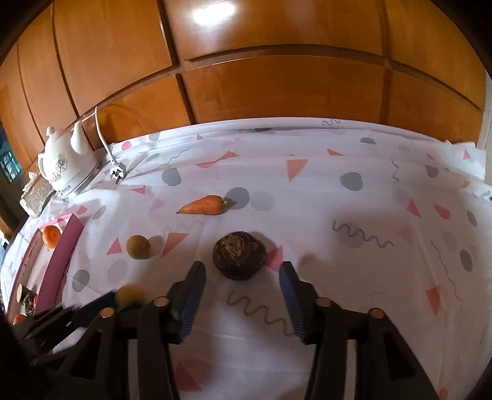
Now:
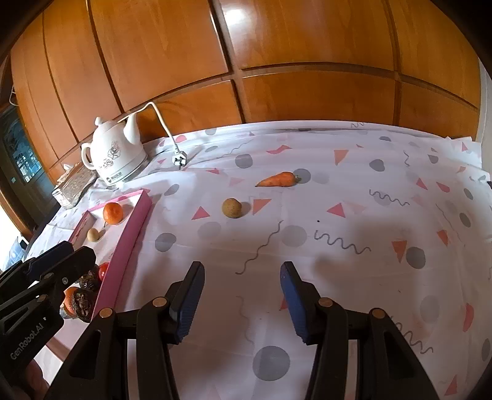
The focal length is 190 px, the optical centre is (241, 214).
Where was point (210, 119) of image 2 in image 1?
[156, 122]
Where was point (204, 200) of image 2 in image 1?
[122, 229]
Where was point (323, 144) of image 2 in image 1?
[279, 149]
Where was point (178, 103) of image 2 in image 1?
[125, 105]
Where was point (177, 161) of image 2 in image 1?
[114, 174]
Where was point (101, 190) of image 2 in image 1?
[58, 201]
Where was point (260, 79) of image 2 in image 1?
[208, 71]
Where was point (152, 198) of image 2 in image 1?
[85, 220]
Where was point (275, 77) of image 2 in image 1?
[226, 66]
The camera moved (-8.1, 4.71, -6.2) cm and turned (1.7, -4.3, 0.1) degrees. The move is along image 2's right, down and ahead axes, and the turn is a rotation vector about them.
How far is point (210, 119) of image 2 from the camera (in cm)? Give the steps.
Same point in image 1: (156, 122)
Lens distortion: too large to triangulate
Estimated depth ≈ 43.7 cm
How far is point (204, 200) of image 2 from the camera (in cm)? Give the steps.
Same point in image 1: (122, 229)
Lens distortion: too large to triangulate
Estimated depth ≈ 28.0 cm
